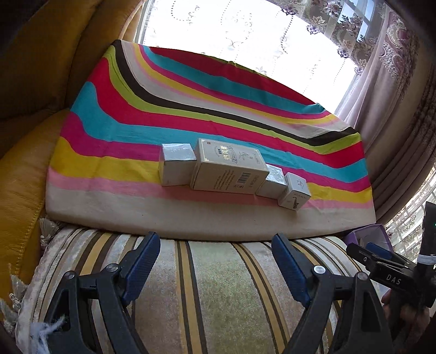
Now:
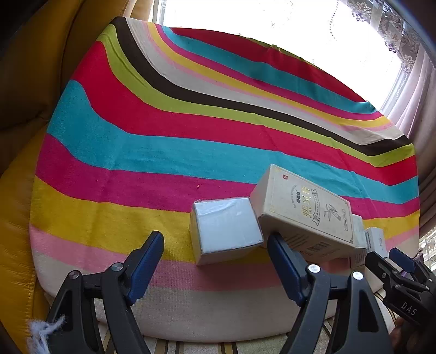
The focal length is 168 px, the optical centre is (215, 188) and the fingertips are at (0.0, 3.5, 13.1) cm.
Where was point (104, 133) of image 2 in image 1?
[104, 120]
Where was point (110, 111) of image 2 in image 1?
[108, 107]
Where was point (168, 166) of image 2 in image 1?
[144, 140]
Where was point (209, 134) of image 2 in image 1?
[171, 125]
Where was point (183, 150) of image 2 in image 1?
[154, 132]
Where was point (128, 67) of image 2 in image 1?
[120, 78]
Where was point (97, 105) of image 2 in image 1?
[100, 101]
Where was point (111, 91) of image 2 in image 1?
[109, 93]
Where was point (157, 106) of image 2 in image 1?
[137, 107]
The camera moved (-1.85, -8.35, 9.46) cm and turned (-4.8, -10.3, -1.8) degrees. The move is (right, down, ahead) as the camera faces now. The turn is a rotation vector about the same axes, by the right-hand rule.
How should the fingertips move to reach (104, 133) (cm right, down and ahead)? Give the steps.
Same point in image 1: (104, 120)
Lens distortion: too large to triangulate
Estimated depth ≈ 16.6 cm
Right of the camera ≈ -13.5 cm
Down from the camera ≈ -6.7 cm
Offset = (right, down, depth) − fingertips = (-13.5, -6.7, 16.6) − (0.0, 3.5, 13.1) = (-13.5, -10.2, 3.5) cm
Between the fingers? no
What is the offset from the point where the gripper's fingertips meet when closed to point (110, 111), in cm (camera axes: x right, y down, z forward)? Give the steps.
Same point in image 1: (108, 107)
Lens distortion: too large to triangulate
Estimated depth ≈ 17.1 cm
Right of the camera ≈ -13.7 cm
Down from the camera ≈ -10.0 cm
Offset = (right, down, depth) − fingertips = (-13.7, -10.0, 17.1) − (0.0, 3.5, 13.1) = (-13.7, -13.5, 4.0) cm
Between the fingers? no
